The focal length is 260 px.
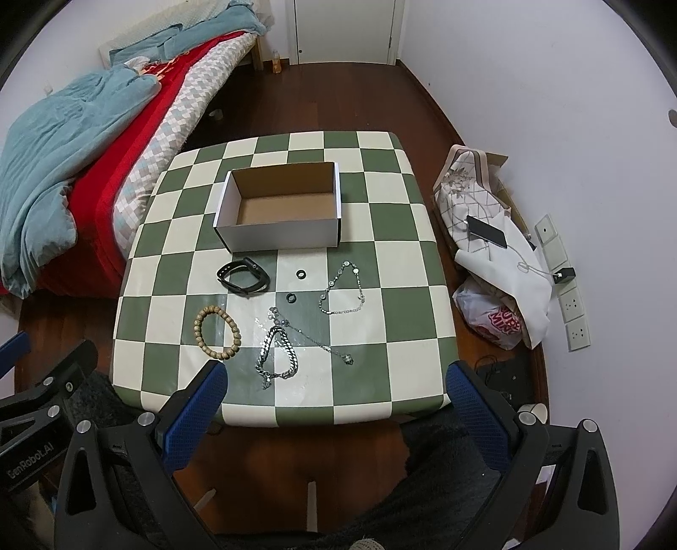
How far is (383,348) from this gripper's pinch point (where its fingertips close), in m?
0.23

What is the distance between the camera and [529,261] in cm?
65.0

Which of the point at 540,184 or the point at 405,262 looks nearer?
the point at 405,262

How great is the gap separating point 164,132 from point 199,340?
26.04 inches

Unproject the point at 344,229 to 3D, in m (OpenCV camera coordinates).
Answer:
(0.012, -0.095, 0.420)

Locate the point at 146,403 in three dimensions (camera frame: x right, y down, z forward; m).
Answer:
(-0.299, 0.182, 0.298)

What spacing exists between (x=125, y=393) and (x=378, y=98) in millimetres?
1896

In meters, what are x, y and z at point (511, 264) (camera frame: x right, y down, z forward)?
(0.516, -0.069, 0.646)

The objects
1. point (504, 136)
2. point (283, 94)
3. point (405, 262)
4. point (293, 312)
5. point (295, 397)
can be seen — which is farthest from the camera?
point (283, 94)

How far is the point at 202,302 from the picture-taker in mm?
367

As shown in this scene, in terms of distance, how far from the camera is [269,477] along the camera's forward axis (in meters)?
0.62

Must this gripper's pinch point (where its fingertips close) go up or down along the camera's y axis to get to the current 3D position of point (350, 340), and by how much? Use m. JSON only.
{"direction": "down", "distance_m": 0.035}

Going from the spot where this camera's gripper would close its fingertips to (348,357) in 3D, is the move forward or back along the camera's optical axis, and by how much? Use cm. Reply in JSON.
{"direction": "forward", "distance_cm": 20.8}

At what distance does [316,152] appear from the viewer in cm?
49.6

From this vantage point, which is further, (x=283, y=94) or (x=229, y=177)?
(x=283, y=94)

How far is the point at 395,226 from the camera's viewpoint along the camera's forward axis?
42.5 cm

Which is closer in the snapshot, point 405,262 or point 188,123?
point 405,262

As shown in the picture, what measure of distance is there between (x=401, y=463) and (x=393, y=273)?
0.62 metres

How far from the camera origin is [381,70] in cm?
163.0

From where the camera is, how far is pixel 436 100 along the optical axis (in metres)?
1.26

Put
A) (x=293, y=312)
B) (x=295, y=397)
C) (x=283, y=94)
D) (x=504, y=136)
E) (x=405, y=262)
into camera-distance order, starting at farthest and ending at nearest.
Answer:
(x=283, y=94), (x=504, y=136), (x=405, y=262), (x=293, y=312), (x=295, y=397)

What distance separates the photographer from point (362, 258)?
0.40 meters

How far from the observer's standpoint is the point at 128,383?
1.008 feet

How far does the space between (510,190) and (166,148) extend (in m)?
1.21

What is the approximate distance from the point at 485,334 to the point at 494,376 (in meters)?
0.16

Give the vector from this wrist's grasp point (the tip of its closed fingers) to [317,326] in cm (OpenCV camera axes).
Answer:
(-2.7, 1.7, 23.0)

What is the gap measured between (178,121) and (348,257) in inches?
28.92
